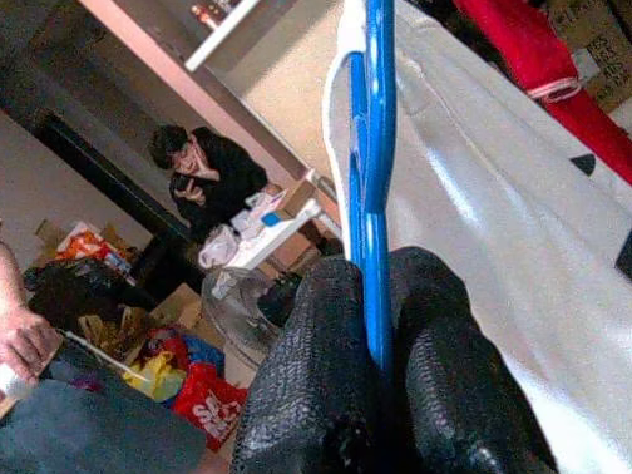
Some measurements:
> Distance of the spot at pixel (236, 329) from the lens? Use a full sentence.
The distance between the lens and the spot at pixel (236, 329) is 141.9 centimeters.
> Straight-line distance, the spot at pixel (384, 118) to the spot at pixel (368, 315)? Use a full sentence.
The real-world distance between the spot at pixel (384, 118) and the spot at pixel (368, 315) is approximately 3.1 centimeters.
> If I'm looking through this camera, how far away is the spot at pixel (363, 166)? Use a full sentence.
The z-distance from the camera to the spot at pixel (363, 166) is 8.3 centimeters.
> Kindly provide the distance between the spot at pixel (236, 329) and the spot at pixel (255, 330). Use a full sentence.
The spot at pixel (236, 329) and the spot at pixel (255, 330) sit about 5.7 centimeters from each other.
> Find which of the spot at pixel (10, 339) and the spot at pixel (368, 315) lies farther from the camera. Use a full sentence.
Of the spot at pixel (10, 339) and the spot at pixel (368, 315), the more distant from the viewpoint is the spot at pixel (10, 339).
> I'm wondering how far the spot at pixel (4, 421) is from the spot at pixel (363, 166). Use a full sentence.
The segment joining the spot at pixel (363, 166) and the spot at pixel (4, 421) has a length of 103.6 centimeters.
